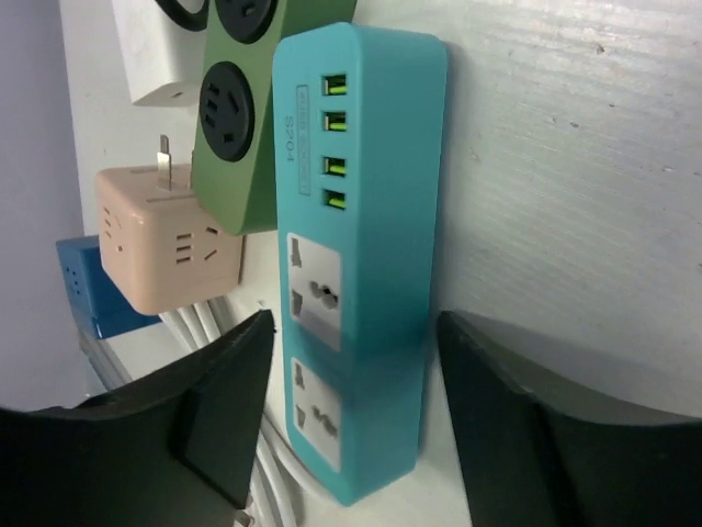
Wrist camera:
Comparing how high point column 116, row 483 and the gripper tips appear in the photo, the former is lower.
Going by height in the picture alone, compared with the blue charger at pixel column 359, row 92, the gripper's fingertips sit lower.
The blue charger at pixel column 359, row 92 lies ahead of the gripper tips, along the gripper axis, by 27 mm.
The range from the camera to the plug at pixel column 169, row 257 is 201 mm.
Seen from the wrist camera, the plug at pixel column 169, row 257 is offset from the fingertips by 88 mm left.
